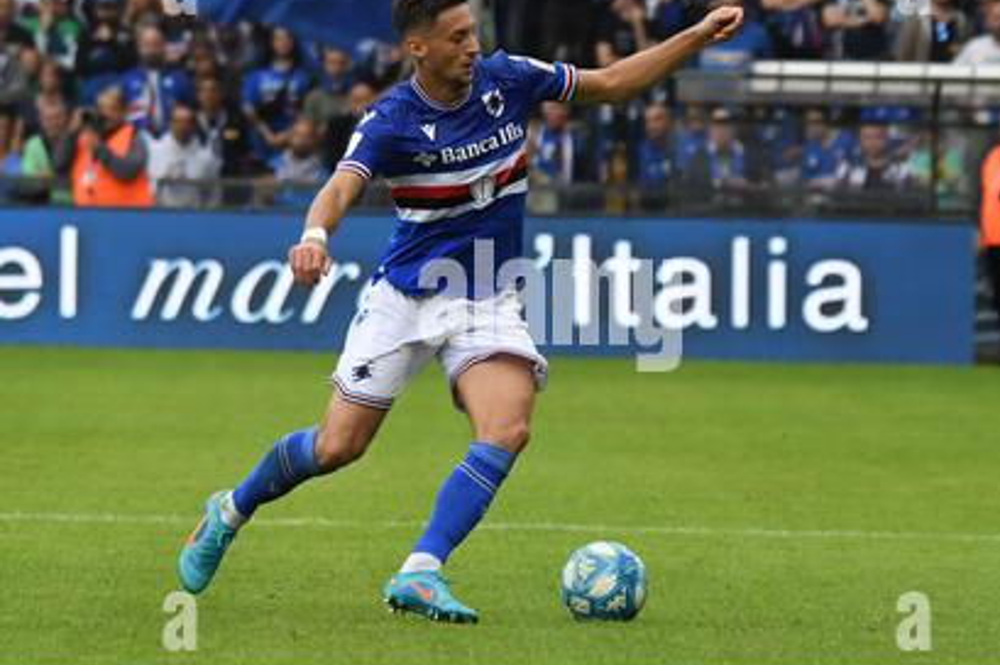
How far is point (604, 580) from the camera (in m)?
9.227
